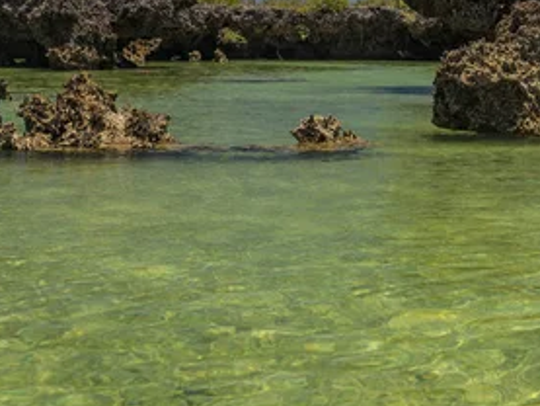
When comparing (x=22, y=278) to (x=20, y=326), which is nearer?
(x=20, y=326)

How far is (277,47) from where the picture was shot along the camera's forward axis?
53.3 metres

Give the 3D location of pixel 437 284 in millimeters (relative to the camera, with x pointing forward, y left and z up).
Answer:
(5587, -927, -450)

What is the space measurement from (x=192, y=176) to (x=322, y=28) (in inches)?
1723

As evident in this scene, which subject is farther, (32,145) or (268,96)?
(268,96)

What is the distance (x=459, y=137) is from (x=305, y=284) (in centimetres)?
881

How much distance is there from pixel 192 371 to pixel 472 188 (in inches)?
213

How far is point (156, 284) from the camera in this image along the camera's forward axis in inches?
225

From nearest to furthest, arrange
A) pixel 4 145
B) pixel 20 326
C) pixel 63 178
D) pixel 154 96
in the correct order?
pixel 20 326 → pixel 63 178 → pixel 4 145 → pixel 154 96

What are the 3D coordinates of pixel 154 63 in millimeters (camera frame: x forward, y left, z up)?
(44897, 4935, 6050)

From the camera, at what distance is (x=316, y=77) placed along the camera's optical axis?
110ft

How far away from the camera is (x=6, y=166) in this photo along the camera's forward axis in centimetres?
1100

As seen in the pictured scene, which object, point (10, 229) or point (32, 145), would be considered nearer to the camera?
point (10, 229)

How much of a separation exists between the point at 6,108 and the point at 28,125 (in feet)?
19.8

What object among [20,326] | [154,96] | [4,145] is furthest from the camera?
[154,96]

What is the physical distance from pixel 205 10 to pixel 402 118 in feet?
103

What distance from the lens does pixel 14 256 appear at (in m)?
6.51

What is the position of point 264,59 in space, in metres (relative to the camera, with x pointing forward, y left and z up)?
(51.93, 0.28, 7.28)

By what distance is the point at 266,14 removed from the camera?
50.8 m

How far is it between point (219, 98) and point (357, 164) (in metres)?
11.8

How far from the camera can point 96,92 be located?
13181mm

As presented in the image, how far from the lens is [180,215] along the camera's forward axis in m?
7.89

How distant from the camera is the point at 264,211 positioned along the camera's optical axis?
7975mm
